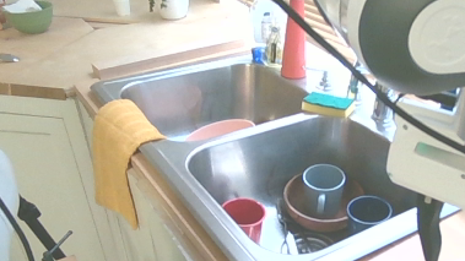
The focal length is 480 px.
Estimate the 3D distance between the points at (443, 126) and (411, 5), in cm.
15.7
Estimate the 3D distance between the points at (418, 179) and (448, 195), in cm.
3.1
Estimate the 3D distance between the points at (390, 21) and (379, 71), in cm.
3.3
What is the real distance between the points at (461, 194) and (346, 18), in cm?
19.3
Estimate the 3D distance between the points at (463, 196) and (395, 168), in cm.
6.9
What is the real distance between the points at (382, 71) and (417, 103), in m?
0.140
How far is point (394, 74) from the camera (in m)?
0.298
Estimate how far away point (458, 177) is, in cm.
41.8
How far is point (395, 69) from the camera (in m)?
0.294
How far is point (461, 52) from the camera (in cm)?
28.4
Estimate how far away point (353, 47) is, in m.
0.319
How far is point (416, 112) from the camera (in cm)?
42.3
